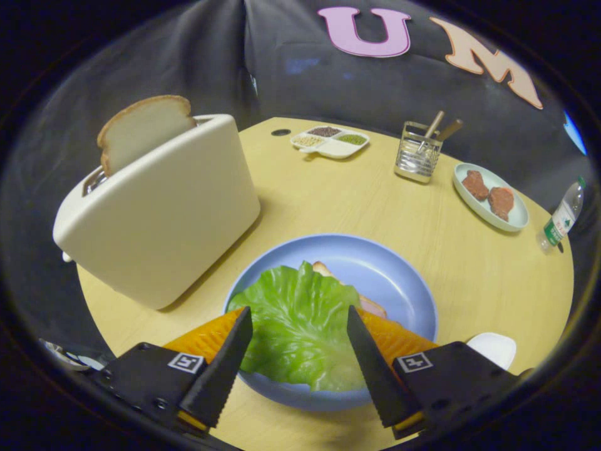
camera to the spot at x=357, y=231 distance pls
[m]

0.275 meters

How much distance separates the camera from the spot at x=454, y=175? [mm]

313 millimeters

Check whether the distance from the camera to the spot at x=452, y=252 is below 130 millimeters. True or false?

False

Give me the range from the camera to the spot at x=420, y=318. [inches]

6.3 inches

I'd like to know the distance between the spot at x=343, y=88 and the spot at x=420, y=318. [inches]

28.1 inches

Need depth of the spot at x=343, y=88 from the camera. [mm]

512 millimeters

